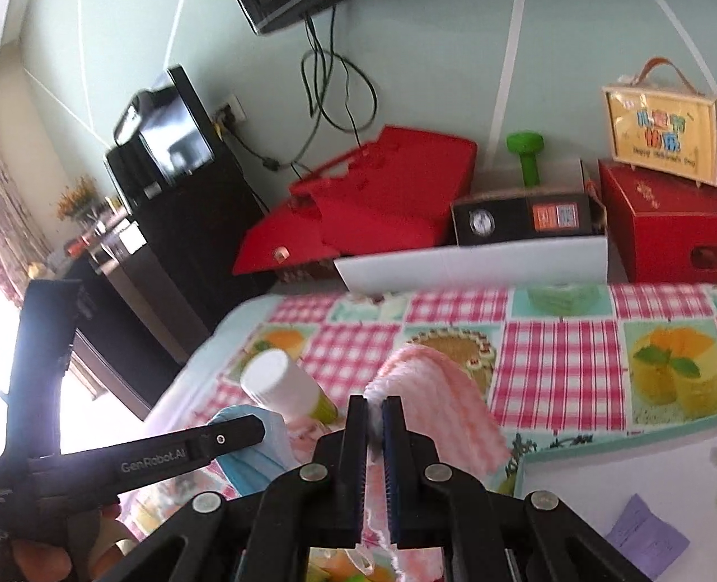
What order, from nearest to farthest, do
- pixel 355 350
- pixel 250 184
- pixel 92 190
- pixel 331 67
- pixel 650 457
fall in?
pixel 650 457 < pixel 355 350 < pixel 331 67 < pixel 250 184 < pixel 92 190

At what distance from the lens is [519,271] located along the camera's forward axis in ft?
1.336

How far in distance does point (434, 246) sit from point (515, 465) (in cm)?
31.3

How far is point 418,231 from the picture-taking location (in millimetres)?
461

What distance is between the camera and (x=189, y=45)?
0.726m

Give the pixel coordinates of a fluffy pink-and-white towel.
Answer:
(443, 396)

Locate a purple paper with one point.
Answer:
[644,536]

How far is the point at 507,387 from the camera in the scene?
0.929ft

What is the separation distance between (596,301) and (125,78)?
154.1cm

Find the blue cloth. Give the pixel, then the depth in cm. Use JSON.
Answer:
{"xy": [252, 460], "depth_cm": 17.8}

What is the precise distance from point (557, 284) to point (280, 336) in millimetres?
395

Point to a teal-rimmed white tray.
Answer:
[644,427]

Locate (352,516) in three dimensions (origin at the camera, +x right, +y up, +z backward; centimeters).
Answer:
(-0.2, -4.9, -6.3)

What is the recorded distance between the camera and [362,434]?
0.093m

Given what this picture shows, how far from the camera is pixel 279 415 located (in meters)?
0.212

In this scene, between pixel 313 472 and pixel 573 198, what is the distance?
0.418m

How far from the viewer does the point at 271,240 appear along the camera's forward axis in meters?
0.714

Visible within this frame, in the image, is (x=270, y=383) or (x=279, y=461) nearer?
(x=279, y=461)

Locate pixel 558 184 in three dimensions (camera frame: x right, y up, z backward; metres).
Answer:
(0.393, 0.219, -0.578)

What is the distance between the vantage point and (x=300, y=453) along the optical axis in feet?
0.846

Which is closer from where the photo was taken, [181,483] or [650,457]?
[650,457]
